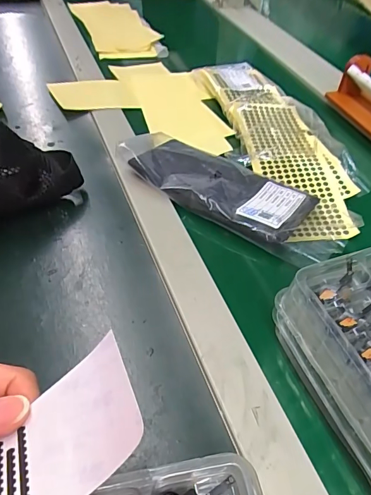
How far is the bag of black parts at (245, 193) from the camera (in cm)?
41.3
